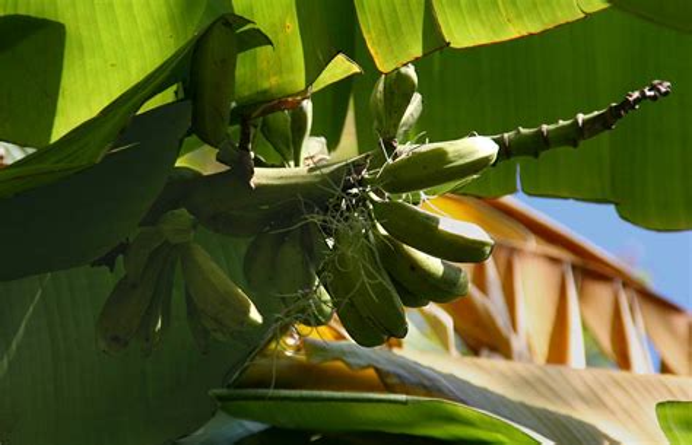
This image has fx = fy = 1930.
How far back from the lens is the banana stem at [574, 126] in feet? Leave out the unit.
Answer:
6.5
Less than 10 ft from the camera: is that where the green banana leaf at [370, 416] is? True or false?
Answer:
True.
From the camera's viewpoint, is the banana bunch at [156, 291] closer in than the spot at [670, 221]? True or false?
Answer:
True.
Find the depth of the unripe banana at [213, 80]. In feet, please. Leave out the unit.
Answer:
6.7
